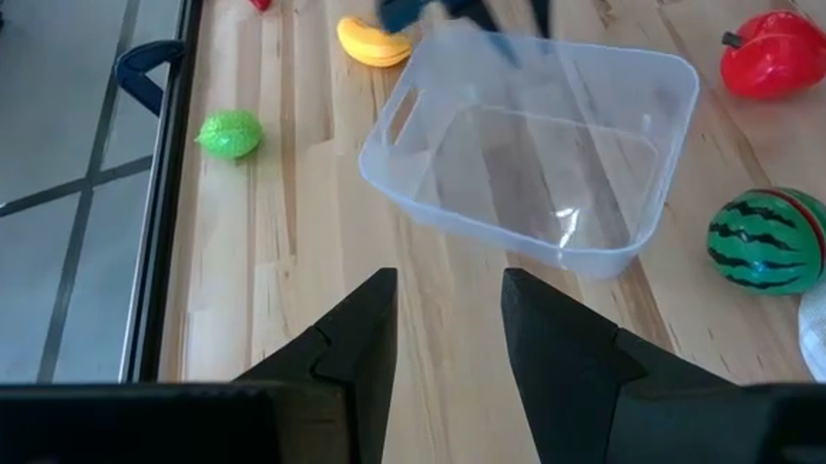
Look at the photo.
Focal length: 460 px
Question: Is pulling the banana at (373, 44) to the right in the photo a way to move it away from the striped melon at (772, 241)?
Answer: no

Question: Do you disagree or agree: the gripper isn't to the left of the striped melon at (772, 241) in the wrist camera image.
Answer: disagree

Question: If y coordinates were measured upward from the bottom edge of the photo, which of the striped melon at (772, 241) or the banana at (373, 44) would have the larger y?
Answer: the banana

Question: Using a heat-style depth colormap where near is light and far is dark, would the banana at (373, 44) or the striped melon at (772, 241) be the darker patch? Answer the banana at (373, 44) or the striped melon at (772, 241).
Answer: the banana

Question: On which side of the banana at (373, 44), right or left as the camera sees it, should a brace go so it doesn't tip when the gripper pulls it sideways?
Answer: right

